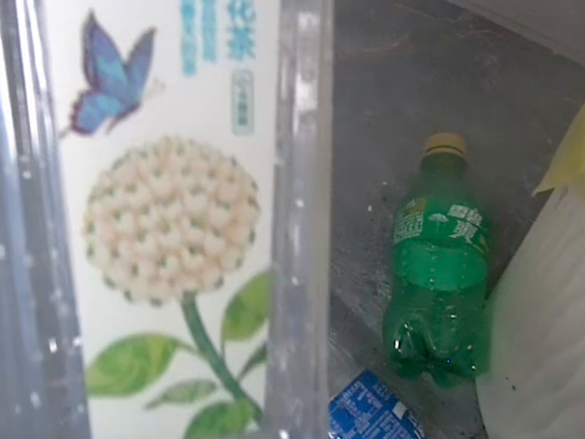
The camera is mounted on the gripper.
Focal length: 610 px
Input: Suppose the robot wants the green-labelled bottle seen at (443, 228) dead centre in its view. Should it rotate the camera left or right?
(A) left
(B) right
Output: B
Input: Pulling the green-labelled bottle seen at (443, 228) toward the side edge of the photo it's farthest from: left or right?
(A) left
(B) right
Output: A
